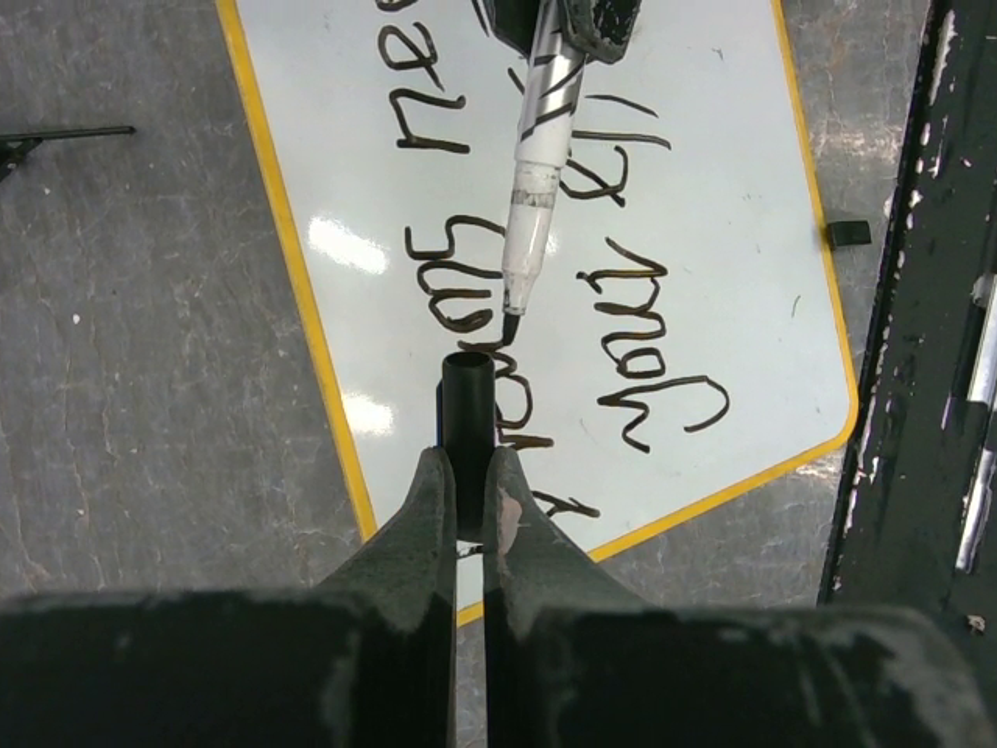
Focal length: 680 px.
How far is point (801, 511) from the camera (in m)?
0.405
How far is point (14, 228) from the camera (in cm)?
51.9
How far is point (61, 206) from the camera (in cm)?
50.5
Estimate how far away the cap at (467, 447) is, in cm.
13.3
